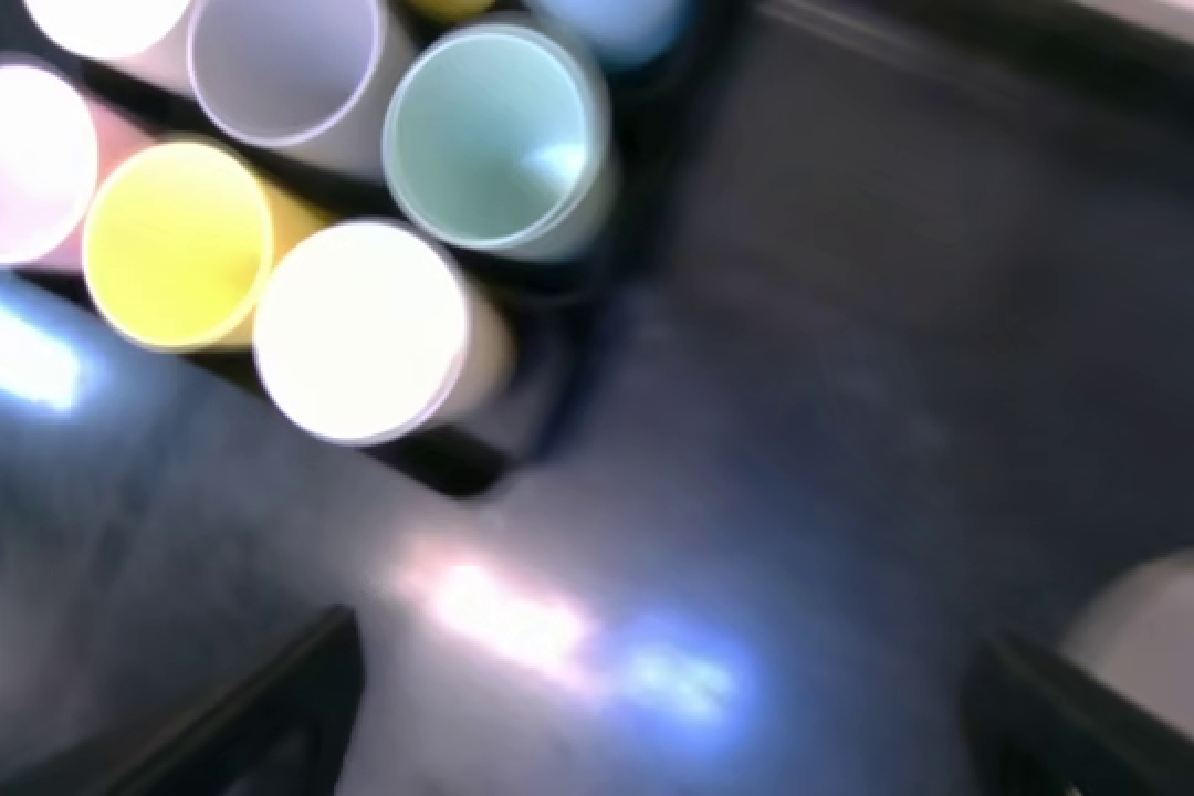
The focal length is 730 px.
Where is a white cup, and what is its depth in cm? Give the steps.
Position in the image: (301, 63)
Edges: (191, 41), (390, 94)
Size in the image = √((390 - 191)² + (94 - 41)²) = 206 px
True size ≈ 7.5 cm
Depth = focal length × true size / size in the image = 730 × 7.5 / 206 = 26.6 cm
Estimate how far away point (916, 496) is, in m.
0.299
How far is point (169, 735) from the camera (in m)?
0.067
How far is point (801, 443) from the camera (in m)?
0.305
